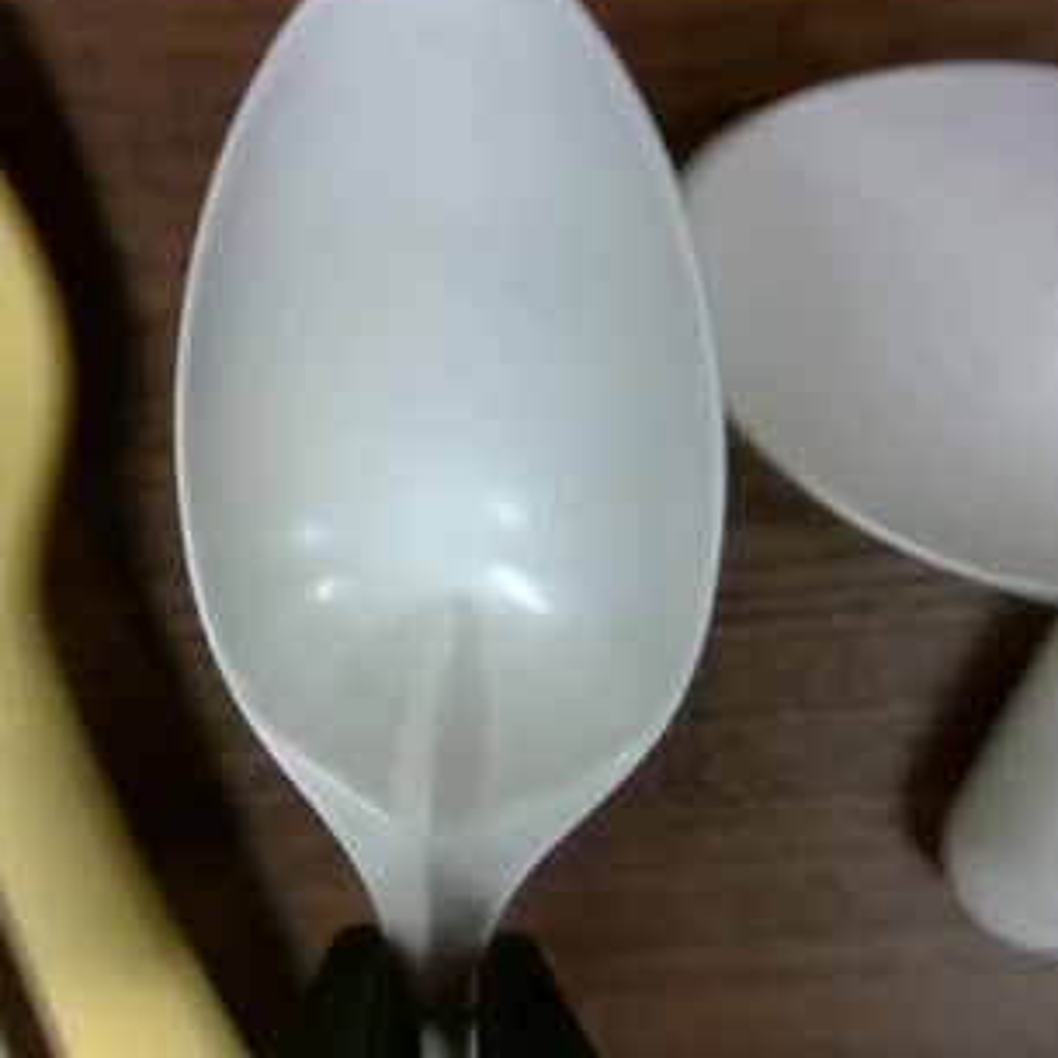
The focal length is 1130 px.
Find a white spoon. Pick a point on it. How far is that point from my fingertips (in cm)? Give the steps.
Where the fingertips would meet: at (430, 983), depth ≈ 9.5 cm
White spoon: at (449, 404), depth ≈ 8.5 cm
Forward = object depth - fingertip depth = 8.5 - 9.5 = -1.0 cm
Right of the fingertips ≈ 0.1 cm
Down from the fingertips ≈ -4.7 cm
Straight-line distance = √(forward² + right² + down²) = √((-1.0)² + 0.1² + (-4.7)²) = 4.8 cm
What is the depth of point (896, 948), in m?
0.115
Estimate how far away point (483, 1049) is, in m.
0.071
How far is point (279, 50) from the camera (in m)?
0.083
